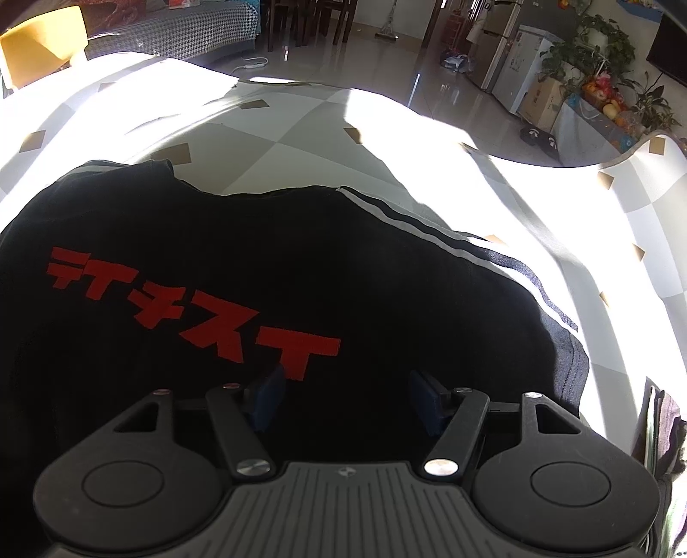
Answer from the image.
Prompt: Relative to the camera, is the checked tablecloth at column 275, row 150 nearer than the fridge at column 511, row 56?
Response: Yes

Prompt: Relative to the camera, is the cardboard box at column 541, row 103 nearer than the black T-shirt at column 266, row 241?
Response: No

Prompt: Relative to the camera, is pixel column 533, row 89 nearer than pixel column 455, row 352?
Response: No

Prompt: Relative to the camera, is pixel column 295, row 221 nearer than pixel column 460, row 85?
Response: Yes

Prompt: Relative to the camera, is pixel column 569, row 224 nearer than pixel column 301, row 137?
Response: No

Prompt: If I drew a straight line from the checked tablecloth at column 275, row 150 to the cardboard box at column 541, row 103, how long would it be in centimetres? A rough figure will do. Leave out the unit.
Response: 199

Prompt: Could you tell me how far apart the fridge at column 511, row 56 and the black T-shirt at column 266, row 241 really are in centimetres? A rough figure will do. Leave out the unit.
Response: 273

